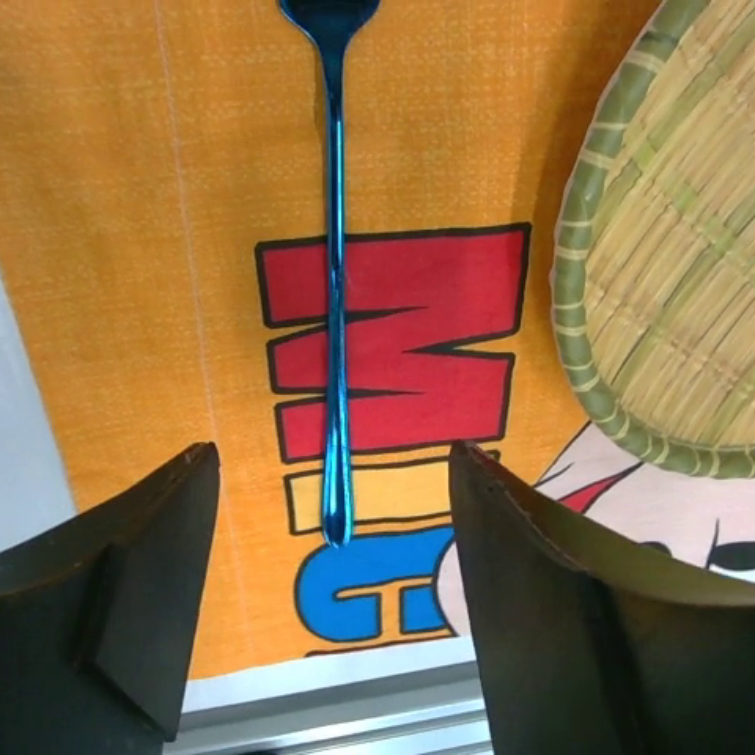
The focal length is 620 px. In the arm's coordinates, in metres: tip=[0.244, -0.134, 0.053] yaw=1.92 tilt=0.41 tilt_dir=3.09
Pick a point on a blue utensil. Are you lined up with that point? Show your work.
Blue utensil: pixel (331, 22)
Where the gripper would land: (310, 381)
Offset right in the image ≈ 0.007 m
Offset up in the image ≈ 0.093 m
Image right, in the arm's axes = (cos(yaw), sin(yaw)) = (cos(1.92), sin(1.92)) = (-0.342, 0.940)
Image up, in the arm's axes = (-sin(yaw), cos(yaw)) = (-0.940, -0.342)
Move = offset right × image right + offset up × image up = 0.007 × (-0.342, 0.940) + 0.093 × (-0.940, -0.342) = (-0.090, -0.025) m
Target = tip + move = (0.244, -0.134) + (-0.090, -0.025) = (0.154, -0.159) m
Length of the move = √((-0.090)² + (-0.025)²) = 0.093 m
Lined up (within 0.02 m)? 0.093 ≥ 0.02, so no
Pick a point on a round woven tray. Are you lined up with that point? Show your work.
Round woven tray: pixel (688, 279)
Where the gripper would land: (310, 381)
Offset right in the image ≈ 0.110 m
Offset up in the image ≈ 0.027 m
Image right, in the arm's axes = (cos(yaw), sin(yaw)) = (cos(1.92), sin(1.92)) = (-0.342, 0.940)
Image up, in the arm's axes = (-sin(yaw), cos(yaw)) = (-0.940, -0.342)
Move = offset right × image right + offset up × image up = 0.110 × (-0.342, 0.940) + 0.027 × (-0.940, -0.342) = (-0.063, 0.094) m
Target = tip + move = (0.244, -0.134) + (-0.063, 0.094) = (0.181, -0.040) m
Length of the move = √((-0.063)² + 0.094²) = 0.113 m
Lined up (within 0.02 m)? 0.113 ≥ 0.02, so no
